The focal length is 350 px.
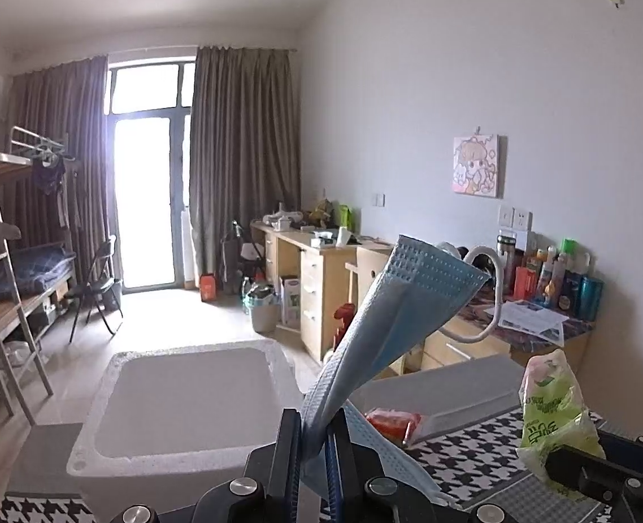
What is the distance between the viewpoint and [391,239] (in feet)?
7.458

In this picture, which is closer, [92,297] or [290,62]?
[92,297]

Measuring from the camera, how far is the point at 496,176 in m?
1.422

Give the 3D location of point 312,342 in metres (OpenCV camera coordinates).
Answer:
(-0.054, 0.507, 2.135)

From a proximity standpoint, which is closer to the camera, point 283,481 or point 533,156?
point 283,481

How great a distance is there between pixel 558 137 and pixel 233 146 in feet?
10.312

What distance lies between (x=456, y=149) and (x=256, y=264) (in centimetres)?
209.1

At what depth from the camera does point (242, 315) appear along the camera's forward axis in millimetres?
2907

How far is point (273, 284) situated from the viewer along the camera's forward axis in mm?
2865

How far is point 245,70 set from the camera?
341.3cm

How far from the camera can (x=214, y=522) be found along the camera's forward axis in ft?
0.173

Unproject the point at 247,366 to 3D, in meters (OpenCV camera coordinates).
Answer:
(-0.073, 0.103, 0.329)

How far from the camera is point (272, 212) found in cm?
381.5

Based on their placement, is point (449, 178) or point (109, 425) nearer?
point (109, 425)

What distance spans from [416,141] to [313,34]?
227.6 centimetres

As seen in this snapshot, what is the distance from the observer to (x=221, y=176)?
3.541 m

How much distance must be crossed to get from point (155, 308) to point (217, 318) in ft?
2.334

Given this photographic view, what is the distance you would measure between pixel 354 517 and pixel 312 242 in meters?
1.941

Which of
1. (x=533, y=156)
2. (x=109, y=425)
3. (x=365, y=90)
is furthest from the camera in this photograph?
(x=365, y=90)

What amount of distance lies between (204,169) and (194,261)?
100.9 centimetres

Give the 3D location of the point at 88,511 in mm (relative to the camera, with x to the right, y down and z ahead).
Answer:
(-262, 261, 244)

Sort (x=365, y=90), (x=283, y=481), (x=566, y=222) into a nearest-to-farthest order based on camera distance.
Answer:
1. (x=283, y=481)
2. (x=566, y=222)
3. (x=365, y=90)

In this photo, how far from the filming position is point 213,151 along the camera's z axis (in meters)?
3.463
